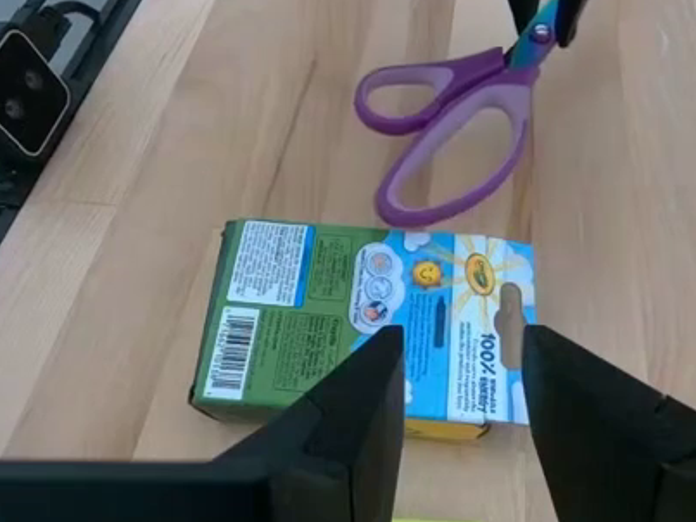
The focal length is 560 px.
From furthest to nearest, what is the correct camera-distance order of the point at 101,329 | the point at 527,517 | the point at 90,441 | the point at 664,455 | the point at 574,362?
the point at 101,329 > the point at 90,441 > the point at 527,517 > the point at 574,362 > the point at 664,455

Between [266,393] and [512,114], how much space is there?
0.152 meters

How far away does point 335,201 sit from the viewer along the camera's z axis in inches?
10.15

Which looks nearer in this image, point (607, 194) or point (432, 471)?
point (432, 471)

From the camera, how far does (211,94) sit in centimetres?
29.7

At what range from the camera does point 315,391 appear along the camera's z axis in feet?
0.254

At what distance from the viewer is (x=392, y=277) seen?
0.670 ft

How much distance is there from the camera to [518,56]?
23.9cm

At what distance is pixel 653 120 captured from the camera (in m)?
0.266

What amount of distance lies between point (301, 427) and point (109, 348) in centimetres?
18.8

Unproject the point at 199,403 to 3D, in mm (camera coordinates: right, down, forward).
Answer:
(-48, 47, 192)

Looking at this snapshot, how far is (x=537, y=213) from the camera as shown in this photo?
0.245 metres

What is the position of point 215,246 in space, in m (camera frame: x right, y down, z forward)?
(-0.057, -0.007, 0.251)

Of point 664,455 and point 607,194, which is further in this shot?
point 607,194

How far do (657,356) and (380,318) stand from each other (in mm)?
111

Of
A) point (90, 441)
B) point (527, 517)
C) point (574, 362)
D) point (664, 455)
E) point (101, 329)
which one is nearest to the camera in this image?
point (664, 455)

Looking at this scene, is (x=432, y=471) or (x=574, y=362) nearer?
(x=574, y=362)

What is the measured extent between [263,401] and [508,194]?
142 millimetres

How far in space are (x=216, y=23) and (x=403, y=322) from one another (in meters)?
0.224

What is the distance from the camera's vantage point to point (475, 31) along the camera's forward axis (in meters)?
0.306

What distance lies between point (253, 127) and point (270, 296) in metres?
0.114

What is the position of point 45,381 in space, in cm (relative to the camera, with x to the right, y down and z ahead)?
(-11.5, 4.6, 22.8)

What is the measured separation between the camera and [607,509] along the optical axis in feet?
0.224
